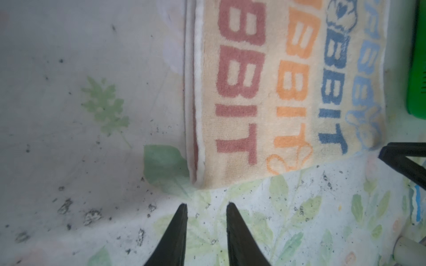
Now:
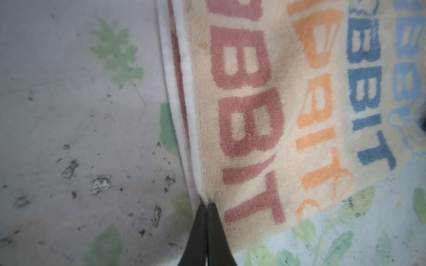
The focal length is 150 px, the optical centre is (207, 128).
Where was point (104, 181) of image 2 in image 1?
[95, 213]
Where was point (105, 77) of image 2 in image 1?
[95, 128]
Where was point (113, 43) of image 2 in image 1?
[102, 98]
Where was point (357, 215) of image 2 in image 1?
[307, 219]
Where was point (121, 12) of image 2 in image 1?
[108, 71]
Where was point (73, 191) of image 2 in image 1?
[68, 224]
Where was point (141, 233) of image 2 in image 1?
[127, 251]
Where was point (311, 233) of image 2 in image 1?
[269, 238]
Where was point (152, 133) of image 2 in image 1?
[137, 170]
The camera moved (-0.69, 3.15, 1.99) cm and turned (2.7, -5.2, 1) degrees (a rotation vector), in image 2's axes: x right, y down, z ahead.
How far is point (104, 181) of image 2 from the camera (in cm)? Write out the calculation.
Match in image 1: (95, 213)
Lens distortion: small, but non-square pixels can throw off triangulation
Depth ≈ 8.3 cm
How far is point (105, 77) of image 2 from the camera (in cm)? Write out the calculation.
Match in image 1: (95, 128)
Lens distortion: small
With the camera's turn undone = (95, 128) rotated by (-2.7, 5.2, -1) degrees = (115, 137)
Shift in y = 137 - 77 = 60 px
Pixels from centre = 137 - 128 = 9 px
Depth = (focal length · move down - pixels from centre · move ahead) / shift = (150 · 3.15 - 9 · 1.99) / 60 = (472.5 - 17.91) / 60 = 454.59 / 60 = 7.6 cm
